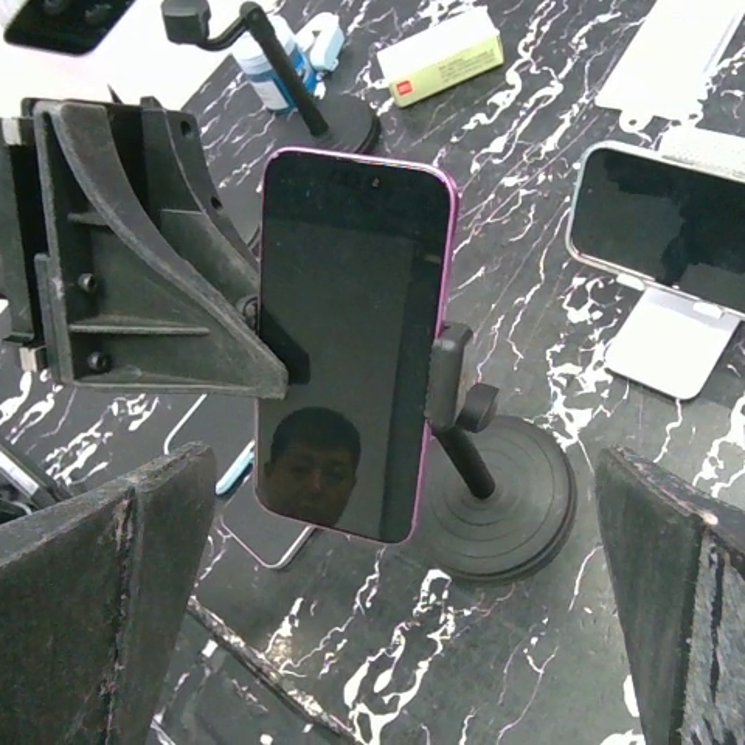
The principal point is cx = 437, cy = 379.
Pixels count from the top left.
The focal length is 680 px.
**Report the 3D vector pointing from the gripper's fingertips to the purple phone. Axes: x forward, y left, z up. Units: metres.**
0.081, 0.018, 0.075

